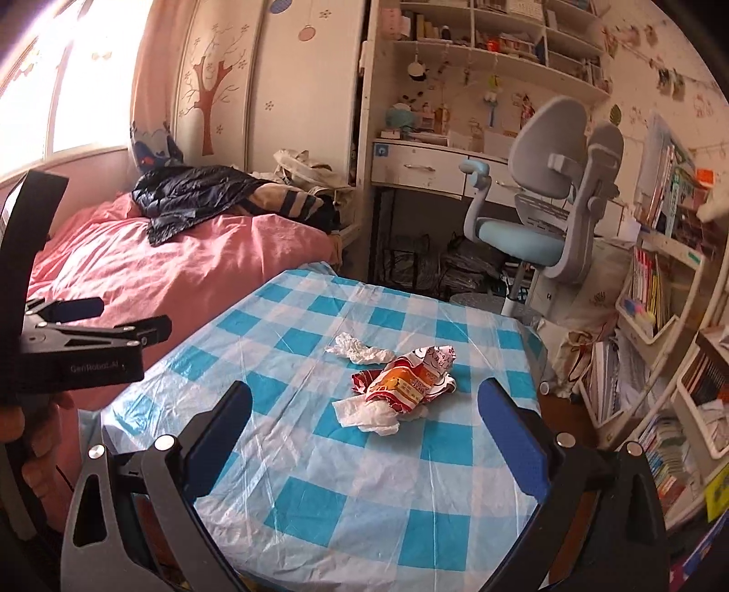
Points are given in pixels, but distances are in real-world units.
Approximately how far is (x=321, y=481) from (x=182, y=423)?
6.11 inches

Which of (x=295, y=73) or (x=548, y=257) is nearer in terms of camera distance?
(x=548, y=257)

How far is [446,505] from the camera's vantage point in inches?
7.29

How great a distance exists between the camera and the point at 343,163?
1070 millimetres

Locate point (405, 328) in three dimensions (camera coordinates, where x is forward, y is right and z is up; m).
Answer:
(0.431, 0.063, -0.035)

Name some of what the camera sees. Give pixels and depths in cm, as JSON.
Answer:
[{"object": "blue-and-white checked cloth", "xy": [319, 478], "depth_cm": 20.6}, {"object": "grey-blue desk chair", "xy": [547, 219], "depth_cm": 60.0}, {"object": "white tissue", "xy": [372, 417], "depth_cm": 24.3}, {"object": "pink cover", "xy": [160, 269], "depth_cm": 43.3}]

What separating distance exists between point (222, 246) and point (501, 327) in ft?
1.880

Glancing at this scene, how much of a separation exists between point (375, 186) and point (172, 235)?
88.7 centimetres

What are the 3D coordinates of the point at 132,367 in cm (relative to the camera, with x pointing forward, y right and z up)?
(9.6, -10.9, -2.9)

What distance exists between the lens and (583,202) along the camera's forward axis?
1.566ft

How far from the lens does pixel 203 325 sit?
389mm

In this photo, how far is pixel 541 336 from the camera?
2.735 feet

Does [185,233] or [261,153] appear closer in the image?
[185,233]

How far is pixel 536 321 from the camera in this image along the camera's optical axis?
0.851 meters

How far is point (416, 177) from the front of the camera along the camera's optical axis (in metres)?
1.052

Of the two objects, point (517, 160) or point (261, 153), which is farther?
point (261, 153)

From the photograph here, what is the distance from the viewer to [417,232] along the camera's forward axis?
1.620 metres

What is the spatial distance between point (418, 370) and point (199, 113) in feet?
5.464
